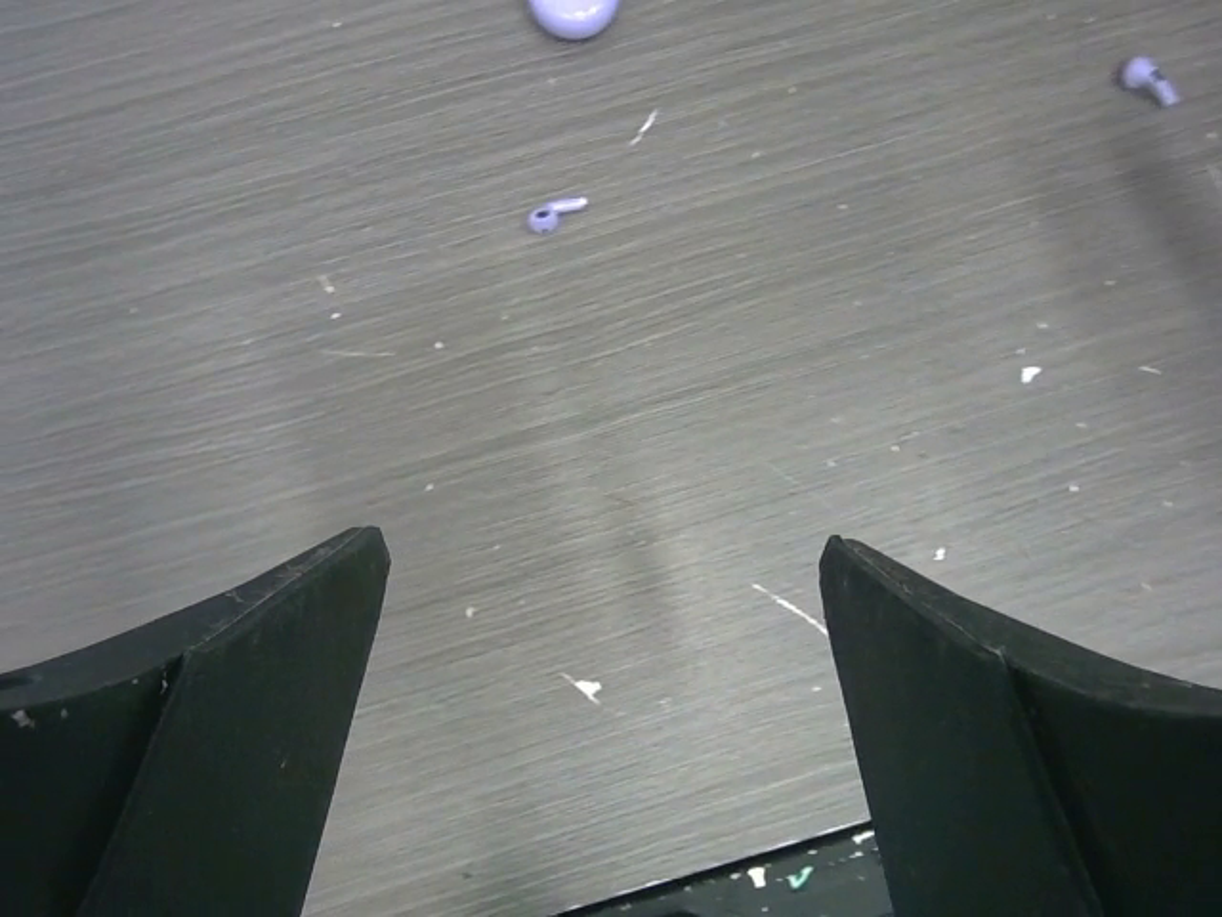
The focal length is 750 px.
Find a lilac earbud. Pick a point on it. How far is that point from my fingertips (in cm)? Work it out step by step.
Where the fingertips would meet: pixel (600, 546), depth ≈ 14.9 cm
Lilac earbud: pixel (1138, 75), depth ≈ 39.4 cm
Forward = object depth − fingertip depth = 39.4 − 14.9 = 24.5 cm
Right of the fingertips ≈ 28.4 cm
Down from the fingertips ≈ -22.3 cm
Distance = √(forward² + right² + down²) = √(24.5² + 28.4² + (-22.3)²) = 43.6 cm
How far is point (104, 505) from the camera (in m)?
0.371
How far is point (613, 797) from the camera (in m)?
0.362
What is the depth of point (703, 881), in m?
0.359
